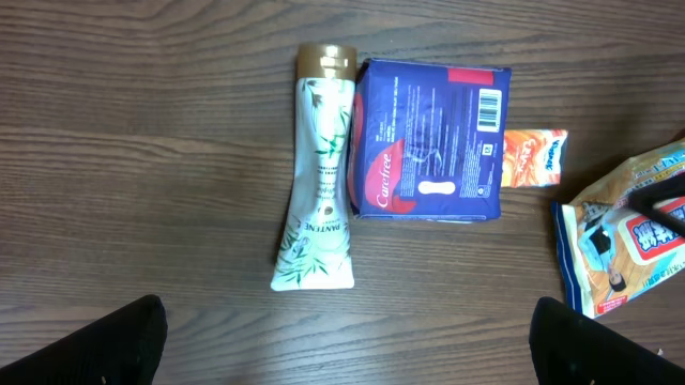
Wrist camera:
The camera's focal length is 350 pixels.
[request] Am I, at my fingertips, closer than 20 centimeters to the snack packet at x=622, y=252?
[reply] No
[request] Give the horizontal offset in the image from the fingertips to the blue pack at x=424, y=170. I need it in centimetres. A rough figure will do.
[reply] Estimate: 6 centimeters to the right.
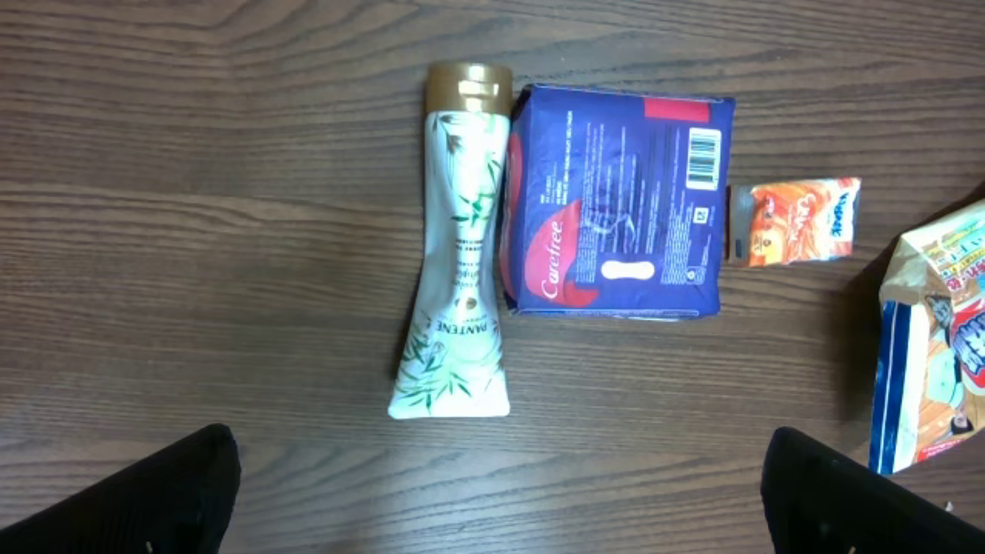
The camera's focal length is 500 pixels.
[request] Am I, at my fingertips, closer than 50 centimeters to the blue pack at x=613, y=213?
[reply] Yes
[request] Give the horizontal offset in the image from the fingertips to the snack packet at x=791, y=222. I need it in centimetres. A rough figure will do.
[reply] Estimate: 18 centimeters to the right.
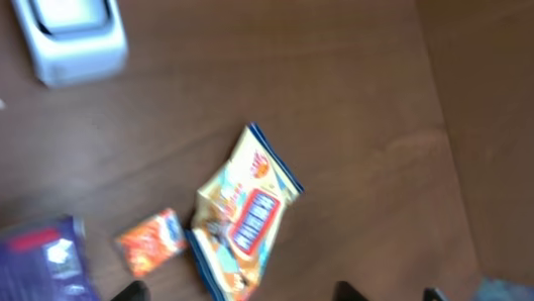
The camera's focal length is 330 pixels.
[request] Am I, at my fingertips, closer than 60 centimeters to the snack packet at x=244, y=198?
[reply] Yes
